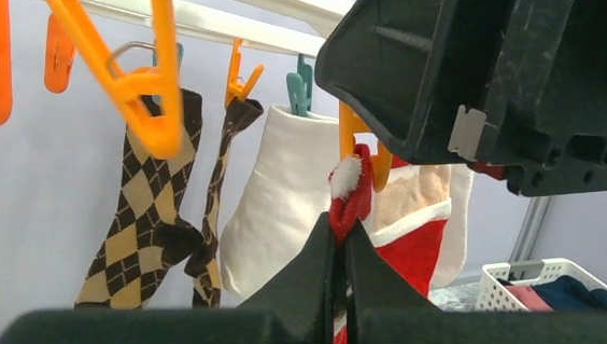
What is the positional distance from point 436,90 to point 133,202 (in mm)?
419

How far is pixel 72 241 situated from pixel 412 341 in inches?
24.05

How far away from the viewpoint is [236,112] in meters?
0.447

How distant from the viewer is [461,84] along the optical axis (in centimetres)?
9.1

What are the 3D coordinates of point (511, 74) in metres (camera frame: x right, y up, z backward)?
(0.034, 0.016, -0.073)

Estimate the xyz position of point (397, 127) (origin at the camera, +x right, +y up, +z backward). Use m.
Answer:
(0.023, 0.011, -0.109)

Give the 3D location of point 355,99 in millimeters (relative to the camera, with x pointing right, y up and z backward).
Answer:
(15, 21, -132)

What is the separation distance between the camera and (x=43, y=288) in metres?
0.582

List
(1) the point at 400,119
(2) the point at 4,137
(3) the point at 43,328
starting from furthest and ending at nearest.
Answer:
(2) the point at 4,137, (1) the point at 400,119, (3) the point at 43,328

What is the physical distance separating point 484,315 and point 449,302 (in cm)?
80.8

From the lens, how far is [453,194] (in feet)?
0.938

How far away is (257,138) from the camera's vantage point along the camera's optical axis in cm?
60.9

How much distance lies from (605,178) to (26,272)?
0.620m

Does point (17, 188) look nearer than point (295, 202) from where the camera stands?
No

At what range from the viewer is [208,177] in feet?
1.980

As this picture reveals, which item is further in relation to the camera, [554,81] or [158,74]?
[158,74]

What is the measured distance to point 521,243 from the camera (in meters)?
0.897

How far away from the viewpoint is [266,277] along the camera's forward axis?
500mm

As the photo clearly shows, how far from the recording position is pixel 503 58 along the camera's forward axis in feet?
0.244

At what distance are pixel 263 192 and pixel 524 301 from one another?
1.475 ft

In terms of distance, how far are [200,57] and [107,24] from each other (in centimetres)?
10.0

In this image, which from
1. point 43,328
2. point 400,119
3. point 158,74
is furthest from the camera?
point 158,74

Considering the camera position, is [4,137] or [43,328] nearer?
[43,328]
